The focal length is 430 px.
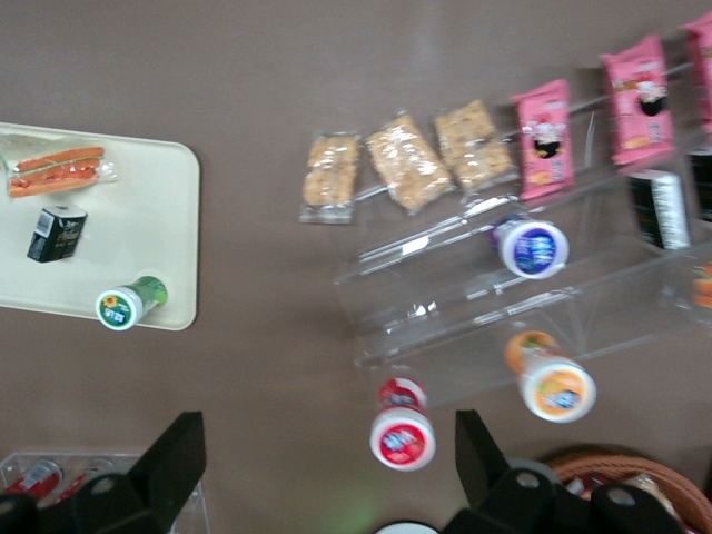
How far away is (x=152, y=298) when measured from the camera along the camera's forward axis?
1.922 feet

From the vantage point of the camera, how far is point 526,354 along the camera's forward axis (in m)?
0.406

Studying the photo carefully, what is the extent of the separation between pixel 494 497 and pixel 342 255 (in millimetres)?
506

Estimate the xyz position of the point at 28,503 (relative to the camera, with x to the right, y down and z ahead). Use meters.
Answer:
(-0.072, 0.051, 0.093)

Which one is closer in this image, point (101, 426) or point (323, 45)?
point (323, 45)

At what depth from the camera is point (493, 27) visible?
0.511m

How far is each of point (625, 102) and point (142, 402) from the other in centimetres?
76.8

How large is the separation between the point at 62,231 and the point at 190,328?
8.37 inches

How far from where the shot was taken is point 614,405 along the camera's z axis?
60.7 centimetres

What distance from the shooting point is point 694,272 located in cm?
42.0

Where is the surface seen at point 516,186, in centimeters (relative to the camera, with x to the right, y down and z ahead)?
(19.8, -10.3, 54.3)

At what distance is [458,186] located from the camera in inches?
21.36

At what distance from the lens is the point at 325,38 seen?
0.529 metres

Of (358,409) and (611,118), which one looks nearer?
(611,118)

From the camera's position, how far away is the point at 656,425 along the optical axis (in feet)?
1.996

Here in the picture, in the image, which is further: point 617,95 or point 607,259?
point 607,259

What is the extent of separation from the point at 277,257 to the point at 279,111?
0.193 metres

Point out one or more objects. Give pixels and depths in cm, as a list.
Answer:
- tray (146, 200): 59.2 cm
- gum (129, 304): 53.6 cm
